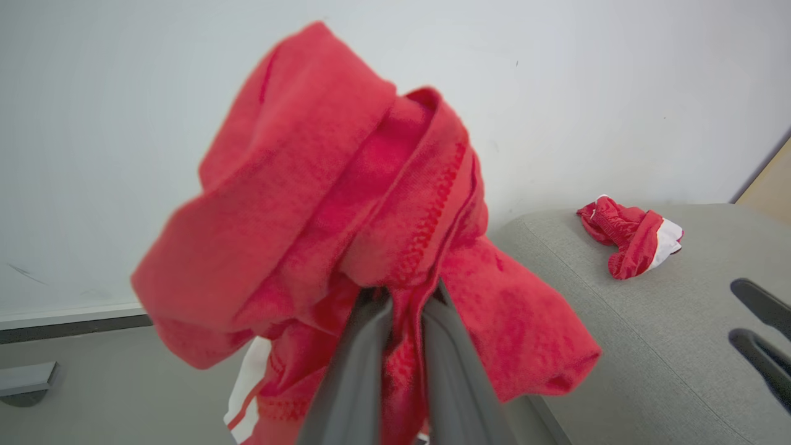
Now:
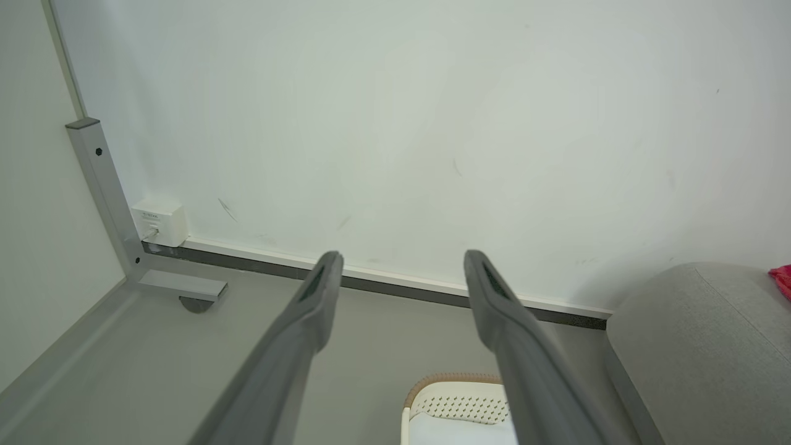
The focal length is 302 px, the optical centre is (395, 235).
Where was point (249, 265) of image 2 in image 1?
[85, 327]
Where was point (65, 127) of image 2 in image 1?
out of view
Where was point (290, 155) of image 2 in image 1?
[87, 193]
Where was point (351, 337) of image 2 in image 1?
[234, 370]
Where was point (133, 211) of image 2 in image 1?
out of view
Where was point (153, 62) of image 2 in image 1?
out of view
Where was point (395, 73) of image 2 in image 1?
[190, 81]
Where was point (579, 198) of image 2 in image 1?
hidden
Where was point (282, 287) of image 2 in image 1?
[136, 341]
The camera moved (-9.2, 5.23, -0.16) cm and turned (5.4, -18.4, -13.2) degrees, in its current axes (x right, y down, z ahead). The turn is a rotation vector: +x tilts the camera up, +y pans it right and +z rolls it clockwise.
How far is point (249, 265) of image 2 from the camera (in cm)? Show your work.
In image 1: (85, 327)
Lens distortion: too large to triangulate
Depth ≈ 75.8 cm
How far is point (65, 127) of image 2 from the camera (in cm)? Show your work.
In image 1: out of view, so can't triangulate
Depth ≈ 42.2 cm
